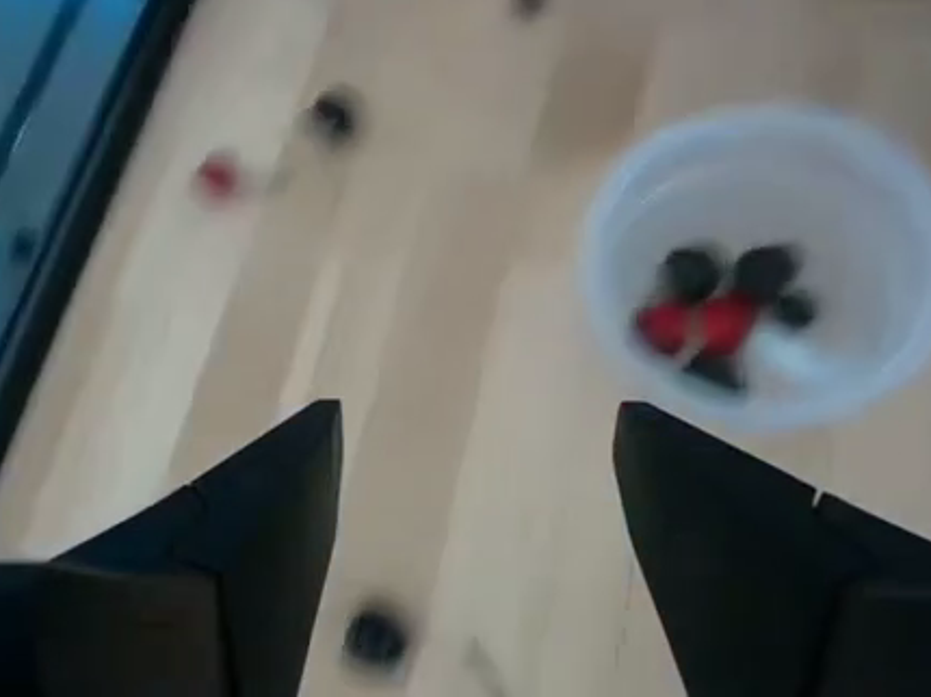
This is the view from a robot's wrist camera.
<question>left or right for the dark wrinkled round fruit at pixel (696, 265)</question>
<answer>Right, as far as I can tell.</answer>
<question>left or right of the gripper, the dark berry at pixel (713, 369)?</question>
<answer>Right for the dark berry at pixel (713, 369).</answer>
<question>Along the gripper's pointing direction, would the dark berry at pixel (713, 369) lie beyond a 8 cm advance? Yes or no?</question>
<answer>yes</answer>
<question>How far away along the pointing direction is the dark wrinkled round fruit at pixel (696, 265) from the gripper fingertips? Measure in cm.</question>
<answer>Approximately 17.6 cm.</answer>
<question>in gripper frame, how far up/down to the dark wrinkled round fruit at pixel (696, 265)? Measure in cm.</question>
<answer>The gripper should go 2.2 cm down.</answer>
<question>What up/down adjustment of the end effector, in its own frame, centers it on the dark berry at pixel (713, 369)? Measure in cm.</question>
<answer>Move the gripper 6.1 cm down.</answer>
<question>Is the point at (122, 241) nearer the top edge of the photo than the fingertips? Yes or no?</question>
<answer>Yes.</answer>
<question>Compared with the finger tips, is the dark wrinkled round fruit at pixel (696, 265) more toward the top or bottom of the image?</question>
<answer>The dark wrinkled round fruit at pixel (696, 265) is closer to the top edge than the finger tips.</answer>
